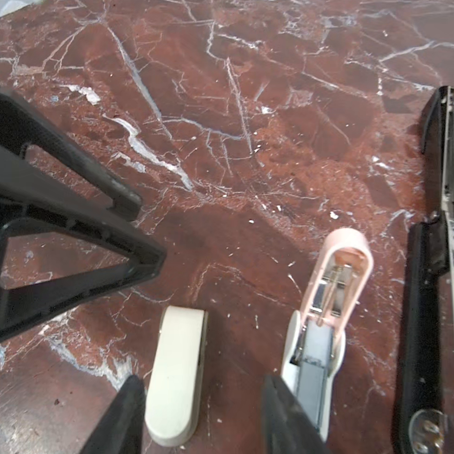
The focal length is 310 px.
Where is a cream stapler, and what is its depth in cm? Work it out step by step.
Location: (176, 373)
Edge pixels: (150, 374), (202, 379)
Apparent size = √((202 - 150)² + (379 - 374)²) = 52 px
Physical size ≈ 2.6 cm
Distance = focal length · physical size / apparent size = 310 · 2.6 / 52 = 15.5 cm
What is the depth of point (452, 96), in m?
0.273
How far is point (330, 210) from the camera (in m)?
0.248
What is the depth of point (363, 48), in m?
0.363
